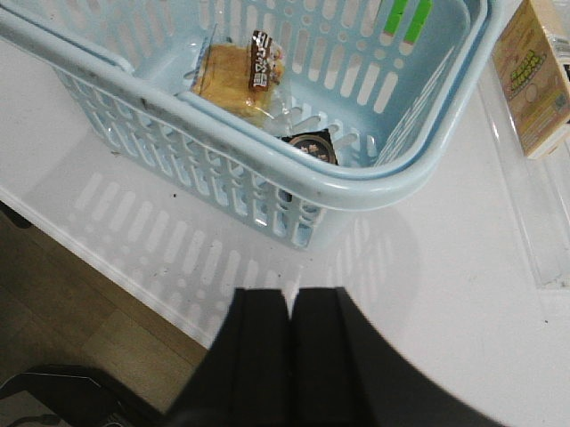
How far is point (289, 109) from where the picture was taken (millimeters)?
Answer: 467 mm
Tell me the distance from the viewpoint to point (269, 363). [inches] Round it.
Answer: 3 in
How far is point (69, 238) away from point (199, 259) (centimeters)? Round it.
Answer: 12 cm
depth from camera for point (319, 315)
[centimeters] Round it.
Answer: 10 cm
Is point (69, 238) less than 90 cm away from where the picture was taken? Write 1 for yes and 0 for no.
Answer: 1
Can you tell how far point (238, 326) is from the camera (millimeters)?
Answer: 97 mm
